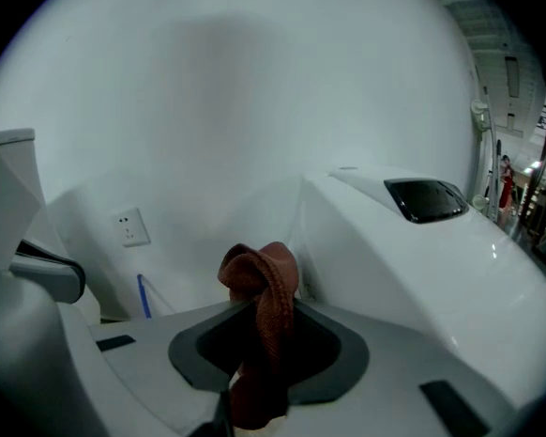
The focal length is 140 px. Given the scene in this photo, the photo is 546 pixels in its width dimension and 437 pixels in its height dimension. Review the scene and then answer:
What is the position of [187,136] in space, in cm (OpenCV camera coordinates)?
(-15.0, -14.5, 21.0)

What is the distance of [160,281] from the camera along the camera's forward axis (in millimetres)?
295

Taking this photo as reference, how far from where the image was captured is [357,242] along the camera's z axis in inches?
2.66

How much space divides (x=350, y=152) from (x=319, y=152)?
0.08 meters

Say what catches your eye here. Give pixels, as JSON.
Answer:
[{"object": "dark panel", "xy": [428, 198]}, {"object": "white toilet", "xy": [414, 257]}, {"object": "red-brown cloth", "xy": [266, 283]}]

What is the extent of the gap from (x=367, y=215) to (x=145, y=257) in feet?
1.37

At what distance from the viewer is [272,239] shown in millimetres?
321

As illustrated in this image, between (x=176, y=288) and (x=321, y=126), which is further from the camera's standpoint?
(x=176, y=288)

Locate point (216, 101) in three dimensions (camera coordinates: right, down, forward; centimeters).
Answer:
(-9.7, -20.3, 20.0)

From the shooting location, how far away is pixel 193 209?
0.846 ft

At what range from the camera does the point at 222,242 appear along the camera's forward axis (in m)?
0.30

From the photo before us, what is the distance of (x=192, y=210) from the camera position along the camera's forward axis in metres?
0.26

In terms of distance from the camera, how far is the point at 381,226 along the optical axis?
69 mm

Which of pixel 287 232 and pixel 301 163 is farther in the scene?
pixel 287 232

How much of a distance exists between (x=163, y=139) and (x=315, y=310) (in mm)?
321

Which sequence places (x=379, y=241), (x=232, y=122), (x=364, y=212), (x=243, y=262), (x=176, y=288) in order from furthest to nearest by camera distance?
(x=176, y=288), (x=232, y=122), (x=243, y=262), (x=364, y=212), (x=379, y=241)

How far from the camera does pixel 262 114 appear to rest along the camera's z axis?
22.5 centimetres

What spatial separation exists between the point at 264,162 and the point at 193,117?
15.0 cm
